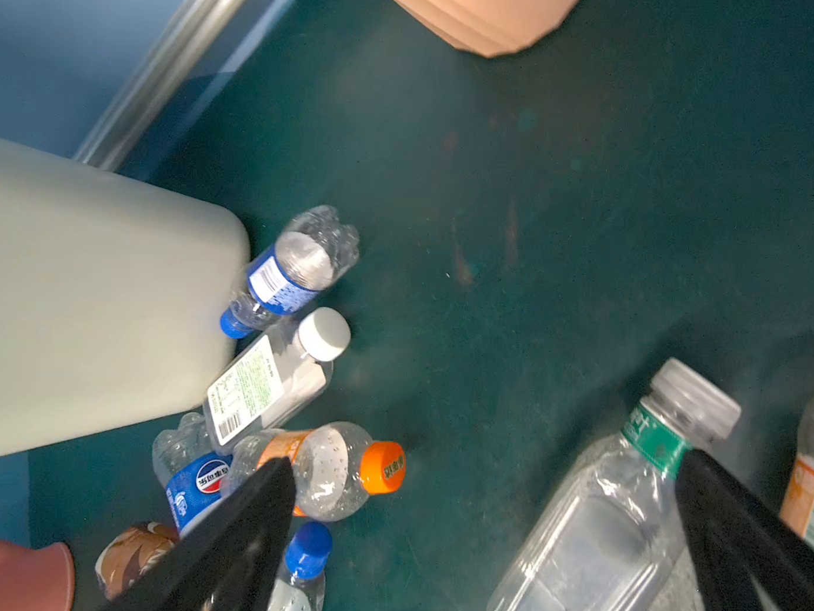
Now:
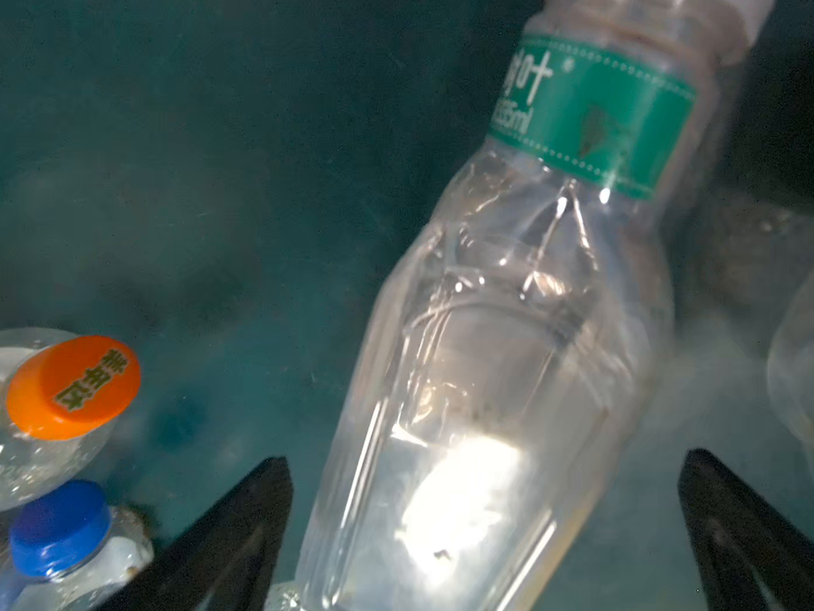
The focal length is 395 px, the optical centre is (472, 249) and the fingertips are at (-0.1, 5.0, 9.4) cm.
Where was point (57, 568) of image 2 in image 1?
[298, 574]
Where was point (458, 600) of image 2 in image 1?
out of view
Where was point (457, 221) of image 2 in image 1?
[603, 463]
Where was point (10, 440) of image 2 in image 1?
[352, 480]
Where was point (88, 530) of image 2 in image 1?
[320, 561]
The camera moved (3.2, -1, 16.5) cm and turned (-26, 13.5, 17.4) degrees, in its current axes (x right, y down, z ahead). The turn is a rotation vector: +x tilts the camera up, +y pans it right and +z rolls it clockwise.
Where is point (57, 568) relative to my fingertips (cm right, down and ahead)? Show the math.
In image 1: (298, 574)
Lens distortion: small
Without the rotation = (298, 574) rotated by (26, -13.5, -17.4) degrees = (304, 402)
Parallax in x = 304 - 57 = 247 px
Pixels from centre = 304 - 472 = -168 px
Depth = (focal length * move right - pixels from centre * move ahead) / parallax = (395 * 3.2 - (-168) * 16.5) / 247 = (1264 - (-2772)) / 247 = 4036 / 247 = 16.3 cm
Right of the camera ~ -17.1 cm
Down from the camera ~ 12.3 cm
Offset = (right, down, depth) - fingertips = (-17.1, 12.3, 16.3) - (-0.1, 5.0, 9.4) = (-17.0, 7.3, 6.9) cm
If I closed now, would that point be between the fingertips? no
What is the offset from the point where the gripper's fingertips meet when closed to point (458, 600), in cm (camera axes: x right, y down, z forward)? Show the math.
In image 1: out of view, so can't triangulate
Depth ~ 8.2 cm
Right of the camera ~ -0.3 cm
Down from the camera ~ 6.8 cm
Offset = (right, down, depth) - fingertips = (-0.3, 6.8, 8.2) - (-0.1, 5.0, 9.4) = (-0.2, 1.8, -1.2) cm
If I closed now, would that point be between the fingertips? maybe
